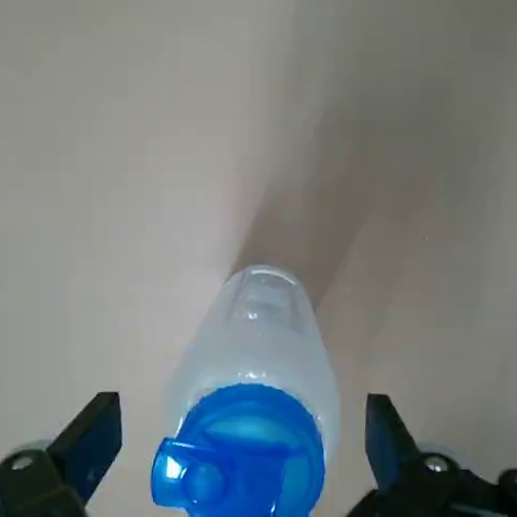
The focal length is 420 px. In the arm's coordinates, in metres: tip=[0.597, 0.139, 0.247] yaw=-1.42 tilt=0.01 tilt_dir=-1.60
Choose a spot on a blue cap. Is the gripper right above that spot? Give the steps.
Blue cap: pixel (246, 452)
Where the gripper would land: (247, 384)
Offset right in the image ≈ 0.000 m
Offset up in the image ≈ -0.019 m
Image right, in the arm's axes = (cos(yaw), sin(yaw)) = (cos(-1.42), sin(-1.42)) = (0.150, -0.989)
Image up, in the arm's axes = (-sin(yaw), cos(yaw)) = (0.989, 0.150)
Move = offset right × image right + offset up × image up = 0.000 × (0.150, -0.989) + (-0.019) × (0.989, 0.150) = (-0.019, -0.003) m
Target = tip + move = (0.597, 0.139) + (-0.019, -0.003) = (0.578, 0.136) m
Distance to move = √((-0.019)² + (-0.003)²) = 0.019 m
Lined up (within 0.02 m)? 0.019 < 0.02, so yes
